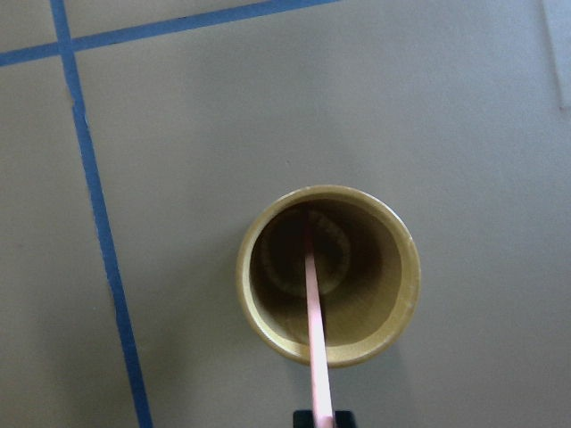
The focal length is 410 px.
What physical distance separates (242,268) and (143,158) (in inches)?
6.53

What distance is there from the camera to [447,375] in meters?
0.317

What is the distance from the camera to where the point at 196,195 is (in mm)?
311

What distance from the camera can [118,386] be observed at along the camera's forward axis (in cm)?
30.4

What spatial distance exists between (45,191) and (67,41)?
0.113 metres

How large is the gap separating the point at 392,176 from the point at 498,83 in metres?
0.113

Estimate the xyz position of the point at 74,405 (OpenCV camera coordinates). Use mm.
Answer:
(-156, 142, 302)

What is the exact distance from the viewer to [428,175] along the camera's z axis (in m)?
0.320

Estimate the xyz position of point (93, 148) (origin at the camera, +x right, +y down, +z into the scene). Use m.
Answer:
(-0.144, -0.048, 0.307)

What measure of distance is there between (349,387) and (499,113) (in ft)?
0.795

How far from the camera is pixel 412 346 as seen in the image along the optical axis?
1.038 ft

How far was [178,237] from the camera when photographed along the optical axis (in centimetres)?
30.9

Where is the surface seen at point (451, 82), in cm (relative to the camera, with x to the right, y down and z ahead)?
(12.9, -10.2, 32.2)

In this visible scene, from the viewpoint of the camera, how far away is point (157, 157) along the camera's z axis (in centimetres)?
31.0

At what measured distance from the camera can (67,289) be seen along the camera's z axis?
0.304 metres

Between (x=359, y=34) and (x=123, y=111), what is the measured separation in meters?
0.190

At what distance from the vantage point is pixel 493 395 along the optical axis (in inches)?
12.54

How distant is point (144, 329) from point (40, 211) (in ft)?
0.380
